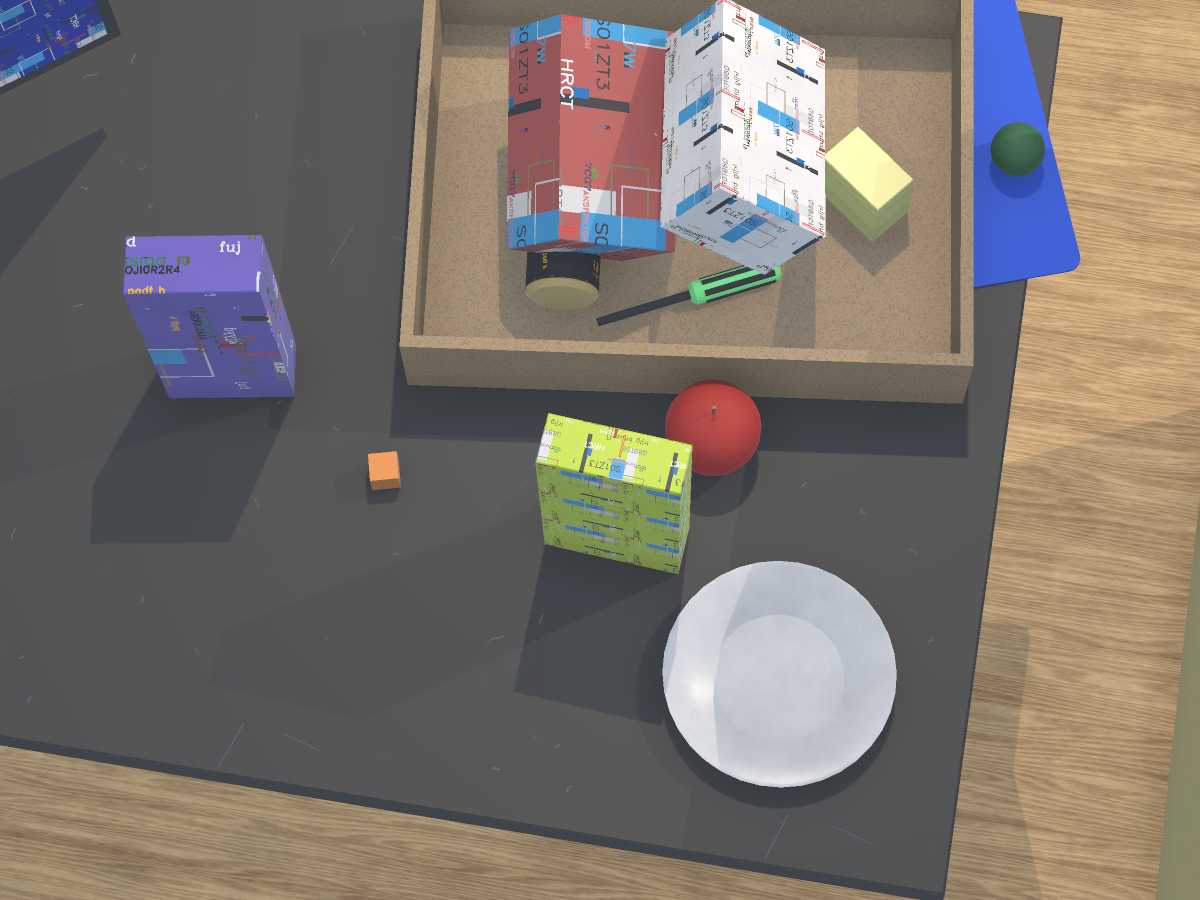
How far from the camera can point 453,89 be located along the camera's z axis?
85.61 inches

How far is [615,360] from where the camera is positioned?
2.036m

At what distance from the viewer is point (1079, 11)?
3.038 meters

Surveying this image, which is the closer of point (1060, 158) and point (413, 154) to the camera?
point (413, 154)

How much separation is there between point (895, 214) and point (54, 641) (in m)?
0.677

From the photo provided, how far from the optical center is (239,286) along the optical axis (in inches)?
75.38

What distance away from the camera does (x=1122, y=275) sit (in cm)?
293.7

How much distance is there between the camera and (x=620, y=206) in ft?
6.696

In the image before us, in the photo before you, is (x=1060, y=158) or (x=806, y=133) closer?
(x=806, y=133)

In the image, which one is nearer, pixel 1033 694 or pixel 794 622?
pixel 794 622

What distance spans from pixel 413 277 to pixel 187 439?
20.6 cm

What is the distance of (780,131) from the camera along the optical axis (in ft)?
6.594

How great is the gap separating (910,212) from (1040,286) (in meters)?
0.829

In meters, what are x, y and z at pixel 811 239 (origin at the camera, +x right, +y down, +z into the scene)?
(0.146, -0.145, 2.000)

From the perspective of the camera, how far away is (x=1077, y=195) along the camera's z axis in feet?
9.735

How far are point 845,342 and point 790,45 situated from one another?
0.218 metres

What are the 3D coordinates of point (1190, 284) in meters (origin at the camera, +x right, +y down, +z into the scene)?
(0.597, -0.167, 2.932)
